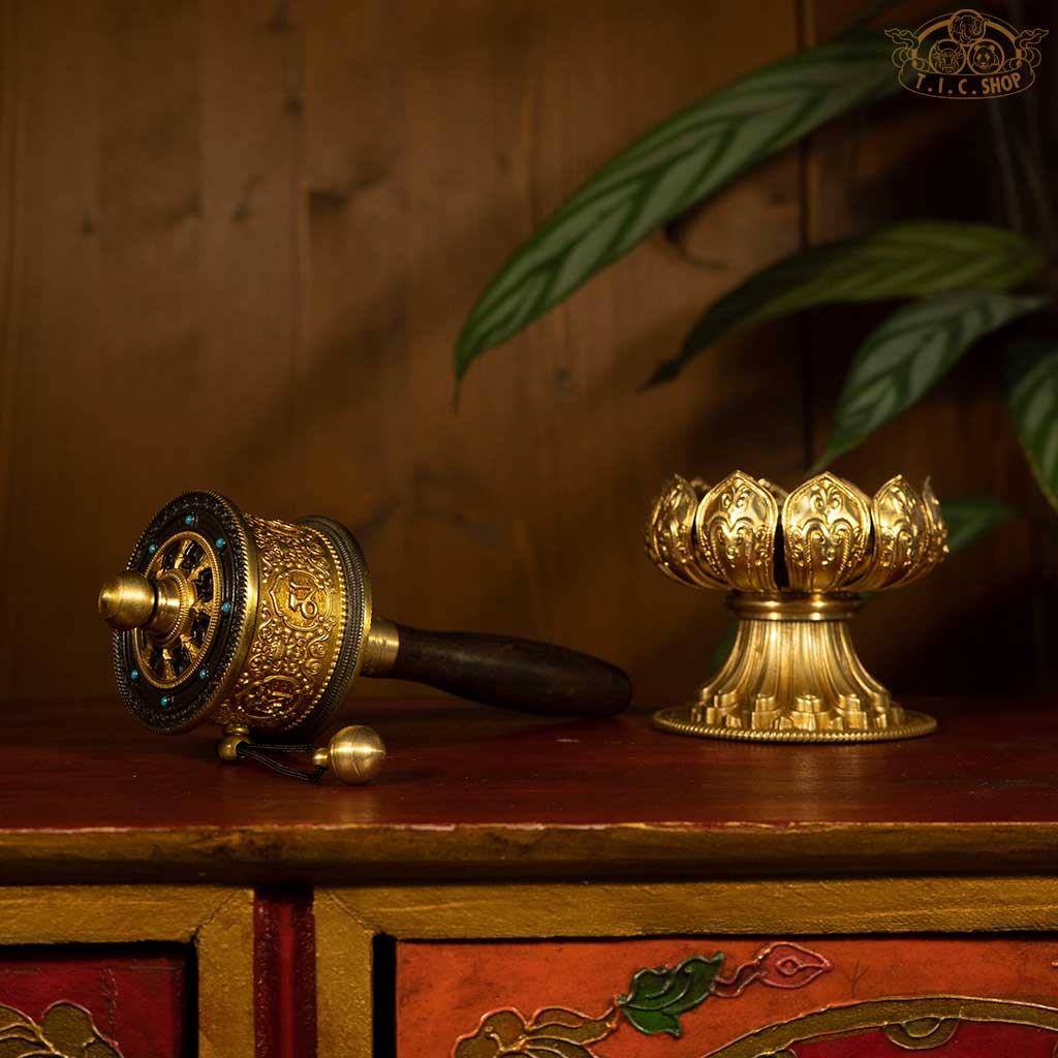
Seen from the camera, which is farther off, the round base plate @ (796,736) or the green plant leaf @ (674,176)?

The green plant leaf

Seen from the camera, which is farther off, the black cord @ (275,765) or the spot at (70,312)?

The spot at (70,312)

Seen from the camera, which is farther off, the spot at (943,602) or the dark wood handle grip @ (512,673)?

The spot at (943,602)

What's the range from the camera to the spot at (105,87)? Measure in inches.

31.5 inches

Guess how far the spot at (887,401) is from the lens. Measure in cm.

70.3 centimetres

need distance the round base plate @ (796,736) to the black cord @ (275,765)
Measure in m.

0.147 metres

